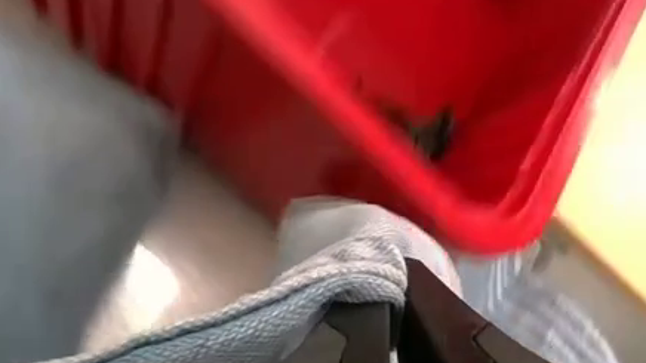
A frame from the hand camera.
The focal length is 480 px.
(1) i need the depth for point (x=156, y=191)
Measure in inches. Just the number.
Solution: 14
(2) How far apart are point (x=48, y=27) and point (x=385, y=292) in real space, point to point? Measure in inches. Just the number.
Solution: 16
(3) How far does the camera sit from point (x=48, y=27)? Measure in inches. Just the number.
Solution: 15
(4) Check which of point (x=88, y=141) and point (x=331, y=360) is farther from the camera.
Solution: point (x=88, y=141)
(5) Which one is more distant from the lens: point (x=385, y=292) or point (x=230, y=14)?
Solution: point (x=230, y=14)
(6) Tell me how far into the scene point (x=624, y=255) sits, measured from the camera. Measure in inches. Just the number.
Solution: 21
